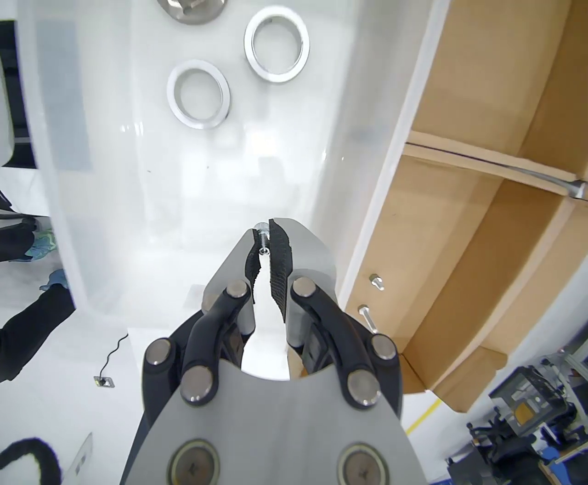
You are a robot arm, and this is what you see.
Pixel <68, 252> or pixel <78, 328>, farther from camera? pixel <78, 328>
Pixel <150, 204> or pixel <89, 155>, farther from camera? pixel <150, 204>
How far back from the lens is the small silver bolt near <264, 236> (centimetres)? 12.9
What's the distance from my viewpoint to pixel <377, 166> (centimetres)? 13.5
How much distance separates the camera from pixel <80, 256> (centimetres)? 14.0
